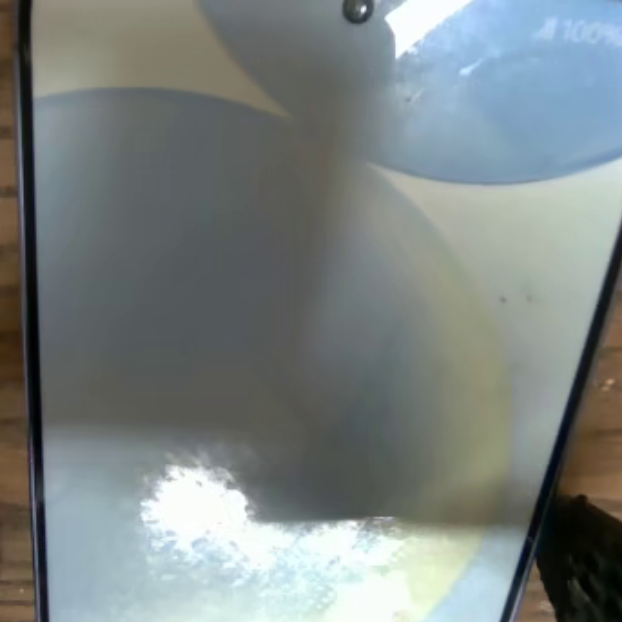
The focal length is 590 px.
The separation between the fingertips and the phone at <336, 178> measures 0.058 meters.
